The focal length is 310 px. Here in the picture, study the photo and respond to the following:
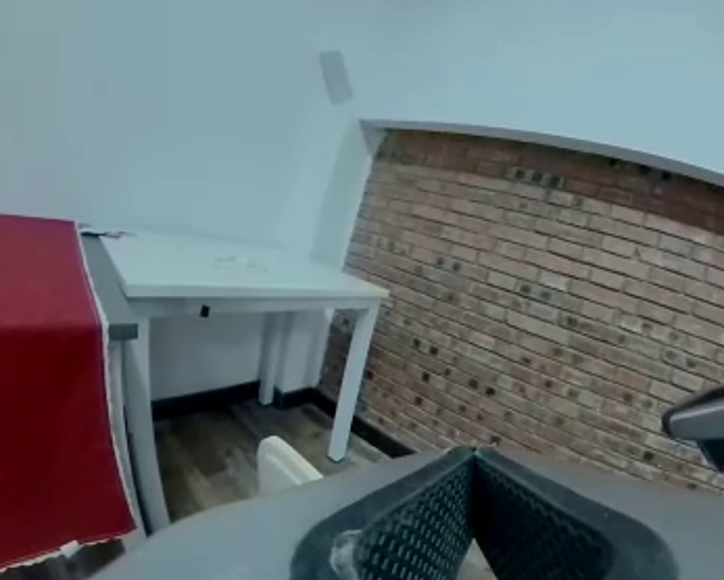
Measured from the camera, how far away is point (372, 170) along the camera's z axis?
1.51 meters

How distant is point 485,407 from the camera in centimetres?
109.2

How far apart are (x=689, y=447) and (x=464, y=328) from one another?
933 mm

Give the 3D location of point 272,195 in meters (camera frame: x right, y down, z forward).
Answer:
(-0.381, -0.387, 1.332)

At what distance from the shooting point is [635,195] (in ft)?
2.49

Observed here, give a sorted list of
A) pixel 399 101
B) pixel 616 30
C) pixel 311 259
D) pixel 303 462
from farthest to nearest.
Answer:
pixel 311 259 → pixel 399 101 → pixel 616 30 → pixel 303 462

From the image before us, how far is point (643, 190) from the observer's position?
0.74 m

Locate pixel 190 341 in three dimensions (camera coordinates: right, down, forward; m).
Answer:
(-0.721, 0.205, 1.328)

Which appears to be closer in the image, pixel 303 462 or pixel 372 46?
pixel 303 462

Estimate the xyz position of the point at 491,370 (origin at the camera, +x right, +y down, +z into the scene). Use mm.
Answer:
(468, 305, 1083)

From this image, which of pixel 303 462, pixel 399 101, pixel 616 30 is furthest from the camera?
pixel 399 101

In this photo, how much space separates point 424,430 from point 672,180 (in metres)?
1.37

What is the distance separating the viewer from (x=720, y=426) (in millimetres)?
133

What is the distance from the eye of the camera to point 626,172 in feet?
2.55

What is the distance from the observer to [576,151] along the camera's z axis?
89.3cm

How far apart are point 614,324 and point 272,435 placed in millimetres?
1454

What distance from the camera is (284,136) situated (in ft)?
4.19

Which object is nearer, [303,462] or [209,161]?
[303,462]

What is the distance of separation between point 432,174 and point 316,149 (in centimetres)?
52.7

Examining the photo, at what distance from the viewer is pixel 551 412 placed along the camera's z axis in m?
0.93

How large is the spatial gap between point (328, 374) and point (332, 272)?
630 mm

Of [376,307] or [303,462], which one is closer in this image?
[303,462]

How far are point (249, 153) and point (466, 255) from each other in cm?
93.1
